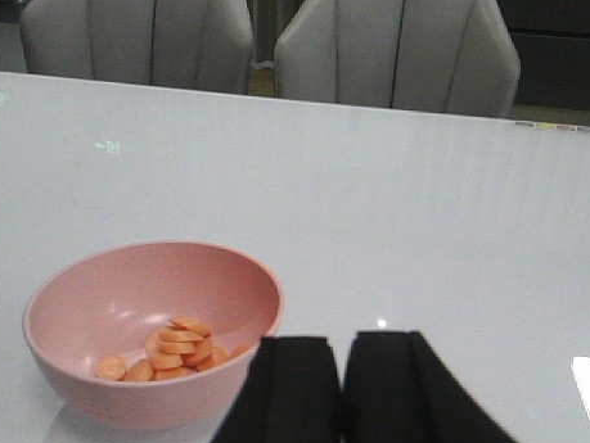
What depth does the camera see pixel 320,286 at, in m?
0.480m
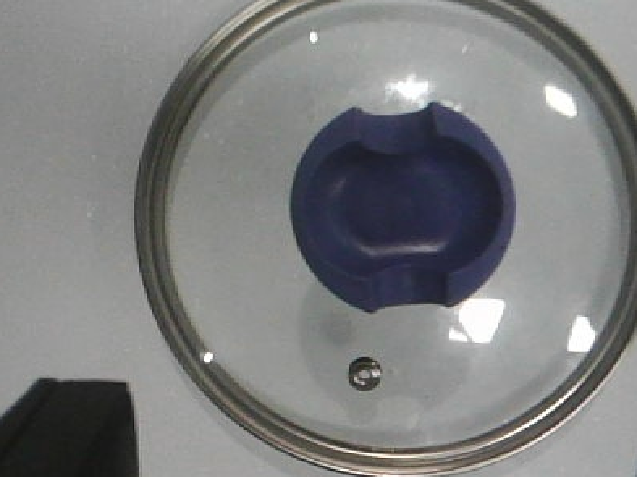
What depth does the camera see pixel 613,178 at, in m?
0.264m
